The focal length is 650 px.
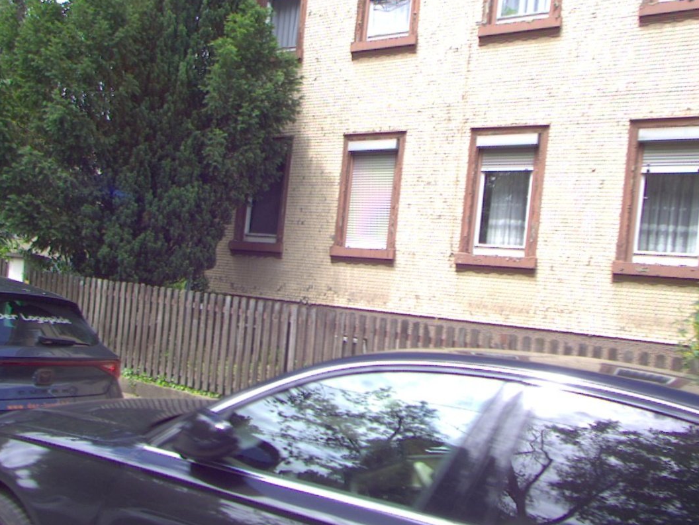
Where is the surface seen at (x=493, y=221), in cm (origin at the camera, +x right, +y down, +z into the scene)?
(201, -54, 917)

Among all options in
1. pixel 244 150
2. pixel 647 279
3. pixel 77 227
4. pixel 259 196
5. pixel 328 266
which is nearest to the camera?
pixel 647 279

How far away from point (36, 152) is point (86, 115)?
3.34 ft

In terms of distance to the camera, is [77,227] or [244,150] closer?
[77,227]

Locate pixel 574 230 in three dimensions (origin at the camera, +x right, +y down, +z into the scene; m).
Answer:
(2.82, -0.38, 8.22)

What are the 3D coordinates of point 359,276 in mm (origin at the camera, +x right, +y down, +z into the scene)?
(156, 210, 9753)

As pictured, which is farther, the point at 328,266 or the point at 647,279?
the point at 328,266

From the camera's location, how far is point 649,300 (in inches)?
303

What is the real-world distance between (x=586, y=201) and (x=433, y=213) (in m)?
2.06

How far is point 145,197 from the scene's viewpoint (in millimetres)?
8853

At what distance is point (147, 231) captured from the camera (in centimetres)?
889

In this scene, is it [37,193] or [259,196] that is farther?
[259,196]

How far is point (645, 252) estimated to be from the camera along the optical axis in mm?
8092

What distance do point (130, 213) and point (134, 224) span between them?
1.23ft

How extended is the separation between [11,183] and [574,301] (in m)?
7.26

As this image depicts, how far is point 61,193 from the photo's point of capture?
8.59m

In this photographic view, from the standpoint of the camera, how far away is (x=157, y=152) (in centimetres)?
915

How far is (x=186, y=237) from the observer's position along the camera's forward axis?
9.13 metres

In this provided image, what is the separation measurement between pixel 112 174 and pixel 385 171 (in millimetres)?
3805

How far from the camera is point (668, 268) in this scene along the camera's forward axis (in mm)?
7530

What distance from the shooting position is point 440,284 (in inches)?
358

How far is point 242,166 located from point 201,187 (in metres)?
0.64

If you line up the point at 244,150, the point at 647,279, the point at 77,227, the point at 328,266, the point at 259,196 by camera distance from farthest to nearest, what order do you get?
the point at 259,196
the point at 328,266
the point at 244,150
the point at 77,227
the point at 647,279
